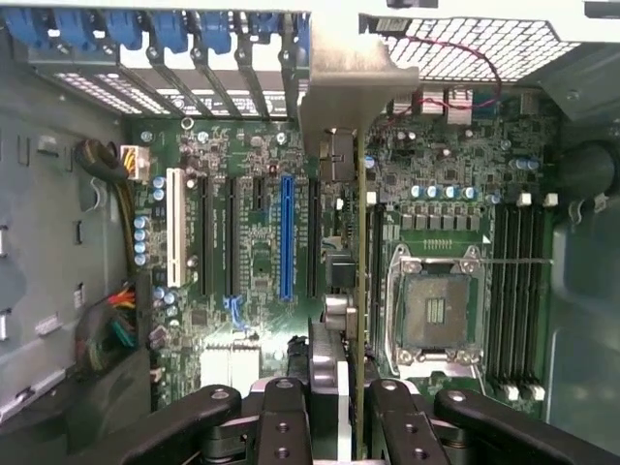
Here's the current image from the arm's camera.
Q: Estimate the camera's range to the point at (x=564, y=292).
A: Approximately 28.6 centimeters
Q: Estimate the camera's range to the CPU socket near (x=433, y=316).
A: Approximately 29.7 centimeters
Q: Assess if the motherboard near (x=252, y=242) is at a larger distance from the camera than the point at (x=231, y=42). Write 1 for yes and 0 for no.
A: 1
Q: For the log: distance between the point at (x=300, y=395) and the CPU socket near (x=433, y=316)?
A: Approximately 22.1 centimeters
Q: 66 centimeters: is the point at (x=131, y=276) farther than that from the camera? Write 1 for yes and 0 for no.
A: 0
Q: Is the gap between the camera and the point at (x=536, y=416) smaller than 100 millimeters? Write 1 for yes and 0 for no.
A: 0
